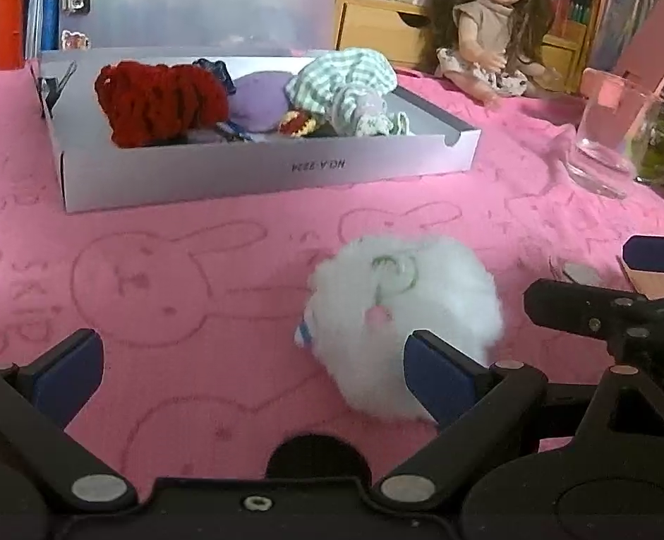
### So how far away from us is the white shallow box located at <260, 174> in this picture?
29.8 cm

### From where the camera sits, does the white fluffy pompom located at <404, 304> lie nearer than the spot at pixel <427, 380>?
no

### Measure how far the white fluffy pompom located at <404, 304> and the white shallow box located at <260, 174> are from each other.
14.7 cm

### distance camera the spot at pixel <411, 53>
67.0 cm

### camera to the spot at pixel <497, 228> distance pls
33.4 cm

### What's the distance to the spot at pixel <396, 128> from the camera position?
35.8 cm

